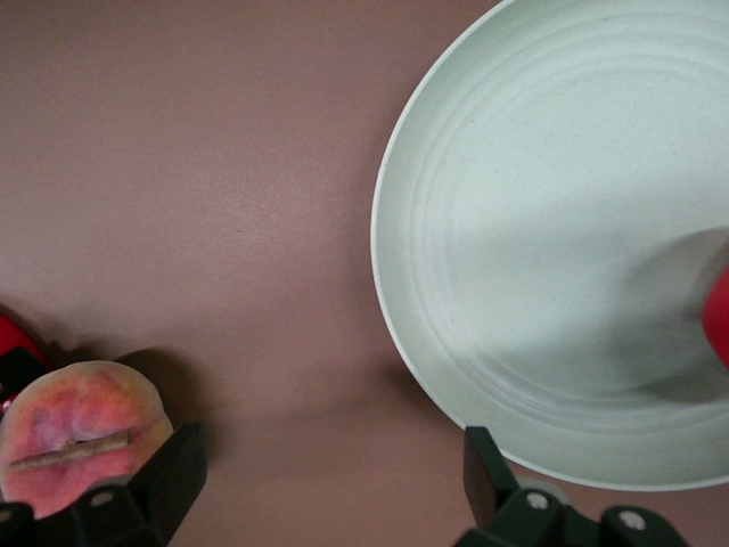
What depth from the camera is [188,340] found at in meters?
0.255

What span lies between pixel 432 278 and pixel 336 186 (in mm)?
69

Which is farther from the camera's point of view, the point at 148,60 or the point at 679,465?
the point at 148,60

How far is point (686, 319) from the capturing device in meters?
0.205

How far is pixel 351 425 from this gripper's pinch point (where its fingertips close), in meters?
0.084

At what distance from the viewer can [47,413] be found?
201 millimetres

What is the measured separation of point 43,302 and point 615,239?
12.72 inches

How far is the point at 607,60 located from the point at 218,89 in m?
0.191

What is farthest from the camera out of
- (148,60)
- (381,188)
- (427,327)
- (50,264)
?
(50,264)

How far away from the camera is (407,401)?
0.237m

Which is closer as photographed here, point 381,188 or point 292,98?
point 381,188

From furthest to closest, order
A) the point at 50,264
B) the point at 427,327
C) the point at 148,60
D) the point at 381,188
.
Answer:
1. the point at 50,264
2. the point at 148,60
3. the point at 427,327
4. the point at 381,188

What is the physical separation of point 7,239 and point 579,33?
1.090 ft

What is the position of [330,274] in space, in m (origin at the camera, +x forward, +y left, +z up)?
(0.235, 0.019, 0.001)

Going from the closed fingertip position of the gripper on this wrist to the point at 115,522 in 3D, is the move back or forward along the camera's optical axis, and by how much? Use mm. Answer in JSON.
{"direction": "back", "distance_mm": 67}

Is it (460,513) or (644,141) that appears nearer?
(644,141)

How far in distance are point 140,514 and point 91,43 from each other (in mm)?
251

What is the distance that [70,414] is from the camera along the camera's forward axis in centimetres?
20.4

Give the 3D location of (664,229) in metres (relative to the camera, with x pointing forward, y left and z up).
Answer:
(0.202, -0.138, 0.021)

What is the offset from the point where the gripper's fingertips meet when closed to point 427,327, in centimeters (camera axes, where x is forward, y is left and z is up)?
(5.2, -4.0, 3.4)

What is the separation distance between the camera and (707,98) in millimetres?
193

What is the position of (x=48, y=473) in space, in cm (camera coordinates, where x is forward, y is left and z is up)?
(19.9, 14.5, -9.0)

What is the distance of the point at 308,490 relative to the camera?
25.4 centimetres

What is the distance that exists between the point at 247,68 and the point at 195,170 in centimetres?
6.1

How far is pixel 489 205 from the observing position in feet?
0.698

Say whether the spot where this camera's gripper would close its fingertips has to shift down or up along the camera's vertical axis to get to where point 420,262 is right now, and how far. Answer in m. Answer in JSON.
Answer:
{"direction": "up", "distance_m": 0.066}

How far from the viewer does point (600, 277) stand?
0.209m
